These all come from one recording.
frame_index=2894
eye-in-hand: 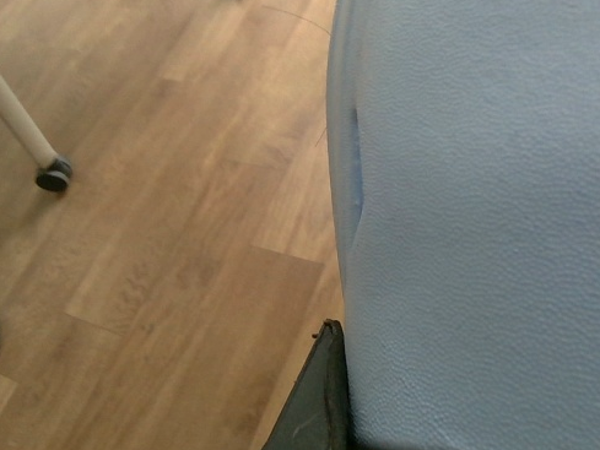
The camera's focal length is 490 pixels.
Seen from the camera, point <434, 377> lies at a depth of 2.5 in.
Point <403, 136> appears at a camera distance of 2.8 in.
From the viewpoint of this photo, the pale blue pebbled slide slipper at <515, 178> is 2.3 in away.
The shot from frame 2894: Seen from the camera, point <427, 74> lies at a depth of 2.8 in.
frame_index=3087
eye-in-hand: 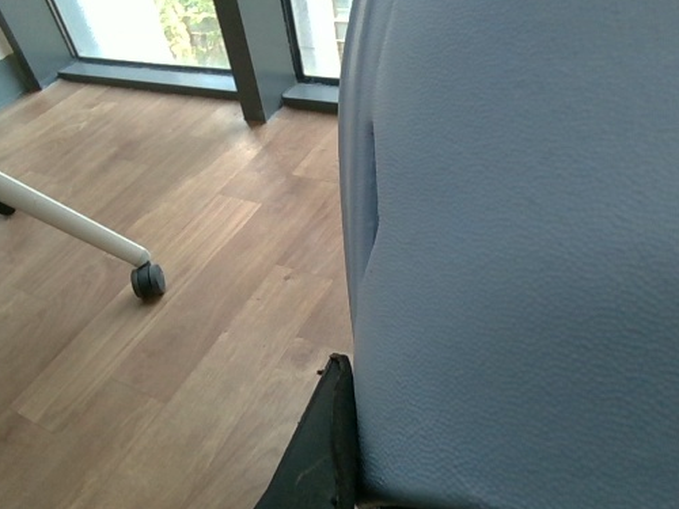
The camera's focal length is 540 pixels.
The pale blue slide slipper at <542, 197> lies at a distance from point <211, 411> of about 27.7 in.
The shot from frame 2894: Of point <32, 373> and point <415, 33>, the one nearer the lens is point <415, 33>.
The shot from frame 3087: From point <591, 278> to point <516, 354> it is 0.5 in.
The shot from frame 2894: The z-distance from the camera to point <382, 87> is 3.0 in.
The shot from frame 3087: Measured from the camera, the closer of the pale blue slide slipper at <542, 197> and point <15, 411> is the pale blue slide slipper at <542, 197>.
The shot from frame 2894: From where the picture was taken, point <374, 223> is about 2.9 in away.
